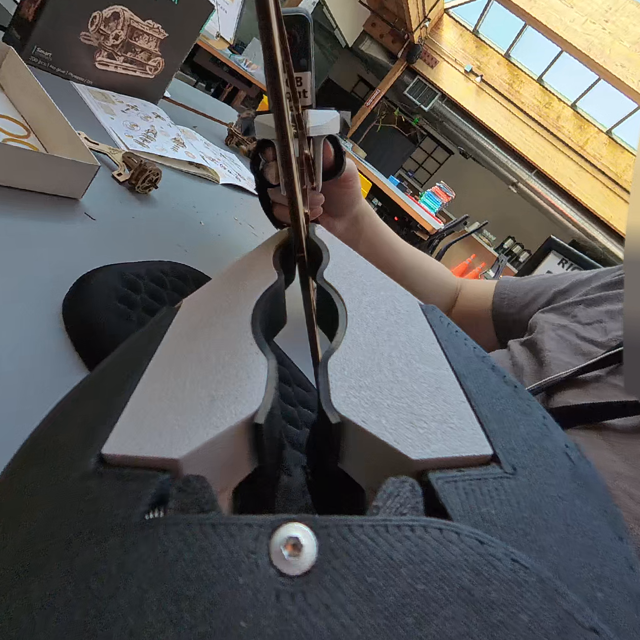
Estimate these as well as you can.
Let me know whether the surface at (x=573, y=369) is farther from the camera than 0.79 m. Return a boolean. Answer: false
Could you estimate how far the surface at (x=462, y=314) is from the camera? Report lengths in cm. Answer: 52.0 cm
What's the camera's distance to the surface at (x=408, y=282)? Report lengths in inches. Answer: 19.3 in
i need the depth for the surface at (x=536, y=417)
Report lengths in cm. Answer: 7.4 cm
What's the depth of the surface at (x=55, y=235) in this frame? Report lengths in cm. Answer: 24.6 cm
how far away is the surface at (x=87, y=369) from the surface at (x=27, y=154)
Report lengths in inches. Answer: 5.7 in
